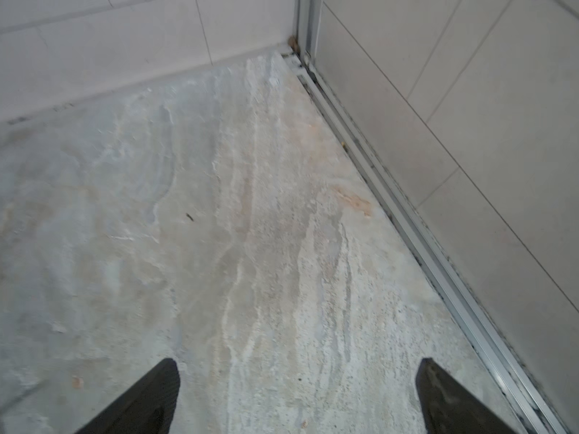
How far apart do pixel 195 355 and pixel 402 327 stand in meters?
0.200

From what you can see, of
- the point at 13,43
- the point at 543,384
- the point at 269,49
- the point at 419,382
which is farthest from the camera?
the point at 269,49

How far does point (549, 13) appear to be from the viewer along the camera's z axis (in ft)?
0.556

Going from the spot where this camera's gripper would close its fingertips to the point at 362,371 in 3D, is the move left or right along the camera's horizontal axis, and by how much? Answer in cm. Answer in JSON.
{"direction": "right", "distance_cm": 6.9}

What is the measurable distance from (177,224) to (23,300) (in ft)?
0.505

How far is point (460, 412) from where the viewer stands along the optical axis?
0.208 feet

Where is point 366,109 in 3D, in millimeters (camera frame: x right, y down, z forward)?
(113, -146, 366)

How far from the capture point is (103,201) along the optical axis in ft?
0.913

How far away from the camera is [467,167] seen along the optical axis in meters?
0.254

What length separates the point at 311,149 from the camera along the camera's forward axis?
0.319 meters

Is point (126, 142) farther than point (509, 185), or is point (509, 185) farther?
point (126, 142)

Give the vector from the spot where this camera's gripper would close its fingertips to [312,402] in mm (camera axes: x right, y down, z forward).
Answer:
(22, 98, 115)

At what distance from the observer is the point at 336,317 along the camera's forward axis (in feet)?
0.775

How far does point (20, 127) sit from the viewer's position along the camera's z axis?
31.6 cm

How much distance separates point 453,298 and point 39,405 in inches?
16.31

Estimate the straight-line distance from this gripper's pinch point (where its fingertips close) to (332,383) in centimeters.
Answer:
15.5

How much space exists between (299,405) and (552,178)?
270 mm

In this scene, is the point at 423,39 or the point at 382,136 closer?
the point at 423,39

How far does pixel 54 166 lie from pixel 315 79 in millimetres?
377

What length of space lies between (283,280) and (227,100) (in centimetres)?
24.6

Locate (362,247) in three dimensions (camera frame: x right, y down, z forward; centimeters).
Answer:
(8.0, 3.3, 26.6)

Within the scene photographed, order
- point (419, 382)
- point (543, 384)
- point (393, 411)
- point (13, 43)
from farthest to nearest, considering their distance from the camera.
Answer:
point (13, 43)
point (543, 384)
point (393, 411)
point (419, 382)

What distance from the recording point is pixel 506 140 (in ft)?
0.701

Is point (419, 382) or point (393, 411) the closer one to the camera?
point (419, 382)

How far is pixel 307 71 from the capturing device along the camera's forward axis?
1.324ft

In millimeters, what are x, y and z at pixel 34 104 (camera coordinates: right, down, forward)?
(-339, -141, 338)

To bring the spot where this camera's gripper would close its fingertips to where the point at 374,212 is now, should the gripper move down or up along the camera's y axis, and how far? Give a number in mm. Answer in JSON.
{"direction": "up", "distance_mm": 61}
